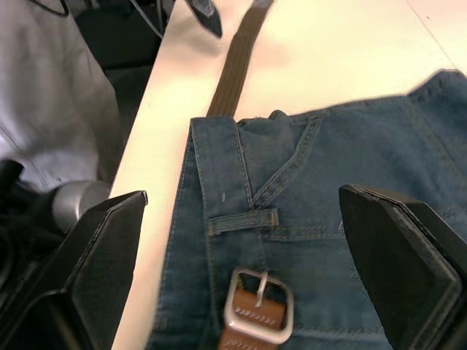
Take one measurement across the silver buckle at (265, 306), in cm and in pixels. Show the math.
True size ≈ 3.9 cm
Opposite edges: (227, 298), (292, 313)
Size in pixels = √((292 − 227)² + (313 − 298)²) = 67 px
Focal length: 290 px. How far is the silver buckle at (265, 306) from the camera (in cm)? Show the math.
Depth = focal length × true size ÷ size in pixels = 290 × 3.9 ÷ 67 = 16.9 cm
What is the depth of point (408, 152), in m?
0.237
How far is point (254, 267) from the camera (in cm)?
19.3
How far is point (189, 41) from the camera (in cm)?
33.2
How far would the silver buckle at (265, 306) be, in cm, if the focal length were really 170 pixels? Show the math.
Depth = focal length × true size ÷ size in pixels = 170 × 3.9 ÷ 67 = 9.9 cm
